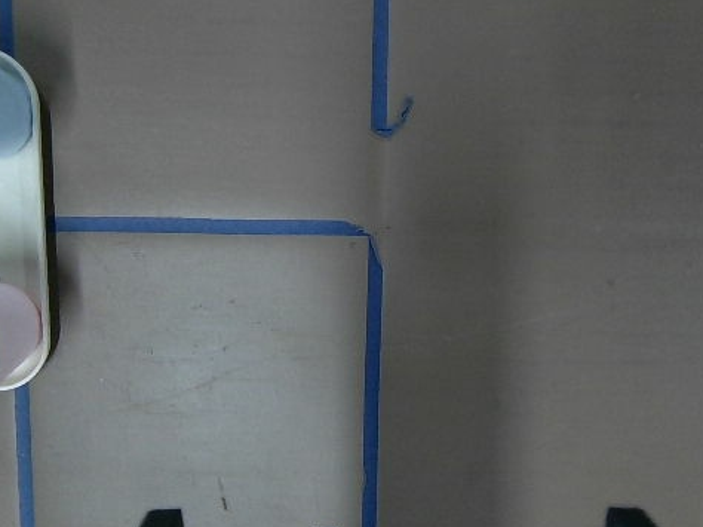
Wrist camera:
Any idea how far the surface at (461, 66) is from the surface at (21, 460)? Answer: 40.2 centimeters
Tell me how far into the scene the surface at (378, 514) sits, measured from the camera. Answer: 48.3 centimeters
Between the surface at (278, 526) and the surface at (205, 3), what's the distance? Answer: 35.6 centimeters
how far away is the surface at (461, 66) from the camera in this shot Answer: 44.8 centimeters
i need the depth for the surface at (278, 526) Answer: 48.3 centimeters
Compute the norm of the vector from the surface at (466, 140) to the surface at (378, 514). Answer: 26.5 centimeters
